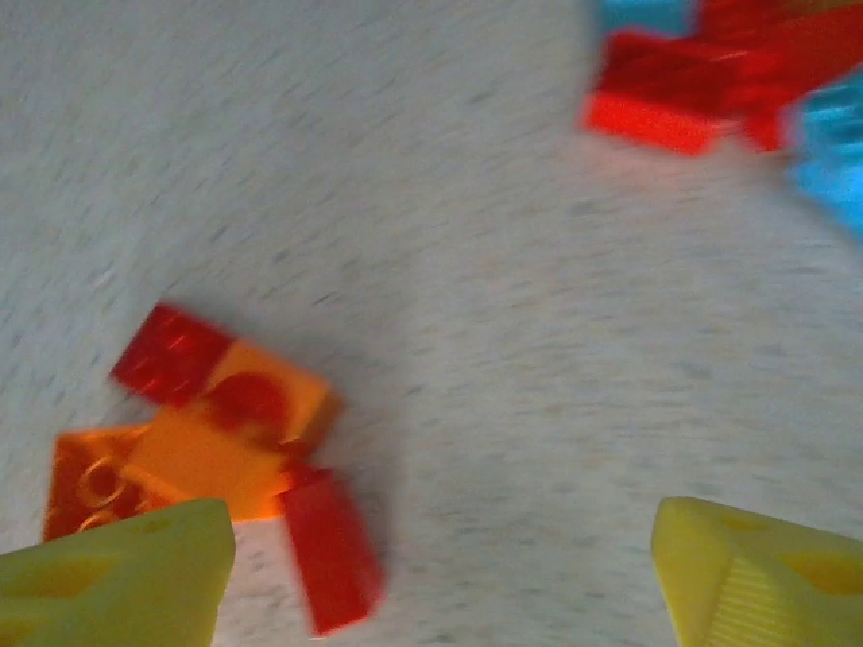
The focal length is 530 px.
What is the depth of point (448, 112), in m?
0.215
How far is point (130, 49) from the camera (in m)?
0.235
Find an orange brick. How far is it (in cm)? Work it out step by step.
Position in the image: (289, 398)
Edge pixels: (217, 364), (326, 432)
Size in the image = sqrt((326 - 217)^2 + (432 - 364)^2) = 128 px
Real size: about 3.9 cm
Depth = focal length * real size / size in the image = 530 * 3.9 / 128 = 16.1 cm
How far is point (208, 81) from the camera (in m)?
0.227
